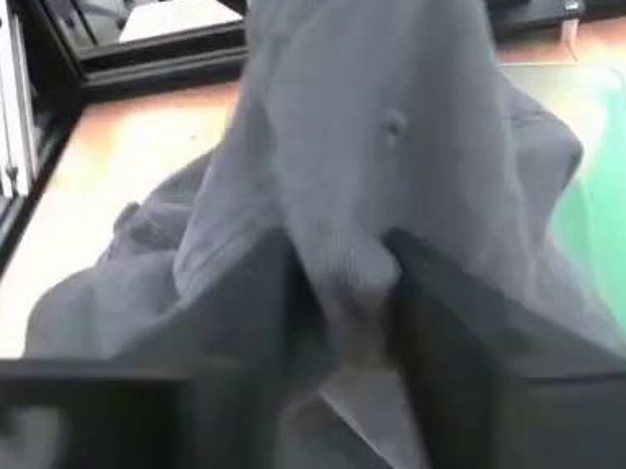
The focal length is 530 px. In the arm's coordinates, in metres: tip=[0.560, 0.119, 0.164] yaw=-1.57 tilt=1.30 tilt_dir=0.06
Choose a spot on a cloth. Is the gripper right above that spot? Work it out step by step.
Cloth: at (374, 92)
Spot straight below the gripper: (341, 259)
Gap right in the picture ≈ 0.012 m
Gap up in the picture ≈ 0.012 m
Picture right, in the arm's axes = (cos(yaw), sin(yaw)) = (cos(-1.57), sin(-1.57)) = (0.001, -1.000)
Picture up, in the arm's axes = (-sin(yaw), cos(yaw)) = (1.000, 0.001)
Move = gap right × picture right + gap up × picture up = 0.012 × (0.001, -1.000) + 0.012 × (1.000, 0.001) = (0.012, -0.012) m
Target = tip + move = (0.560, 0.119) + (0.012, -0.012) = (0.572, 0.107) m
Distance to move = √(0.012² + (-0.012)²) = 0.017 m
Lined up (within 0.02 m)? 0.017 < 0.02, so yes
